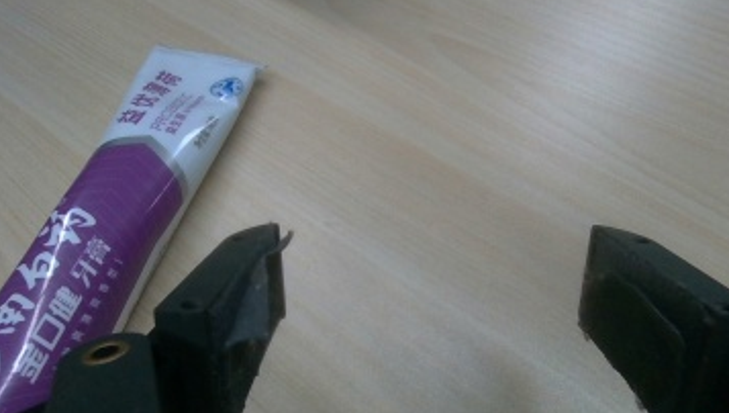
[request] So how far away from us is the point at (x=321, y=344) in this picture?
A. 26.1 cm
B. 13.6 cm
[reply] B.
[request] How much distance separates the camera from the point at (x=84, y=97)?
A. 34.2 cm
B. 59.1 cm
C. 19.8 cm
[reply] C.
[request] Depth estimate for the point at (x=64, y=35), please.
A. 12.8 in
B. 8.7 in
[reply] B.
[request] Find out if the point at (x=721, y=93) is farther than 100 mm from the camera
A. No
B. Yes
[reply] B.
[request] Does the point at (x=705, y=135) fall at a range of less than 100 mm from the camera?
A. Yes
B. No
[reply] B.
